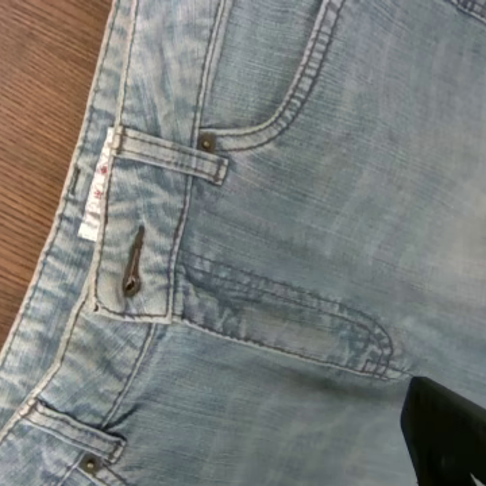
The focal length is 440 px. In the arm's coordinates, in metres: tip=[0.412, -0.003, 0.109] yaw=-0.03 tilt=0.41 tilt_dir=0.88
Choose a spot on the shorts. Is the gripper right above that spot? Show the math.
Shorts: at (330, 203)
Where the gripper would land: (129, 282)
Gap right in the picture ≈ 0.103 m
Gap up in the picture ≈ 0.038 m
Picture right, in the arm's axes = (cos(yaw), sin(yaw)) = (cos(-0.03), sin(-0.03)) = (1.000, -0.030)
Picture up, in the arm's axes = (-sin(yaw), cos(yaw)) = (0.030, 1.000)
Move = gap right × picture right + gap up × picture up = 0.103 × (1.000, -0.030) + 0.038 × (0.030, 1.000) = (0.104, 0.035) m
Target = tip + move = (0.412, -0.003) + (0.104, 0.035) = (0.516, 0.032) m
Length of the move = √(0.104² + 0.035²) = 0.110 m
Lined up (within 0.02 m)? 0.110 ≥ 0.02, so no
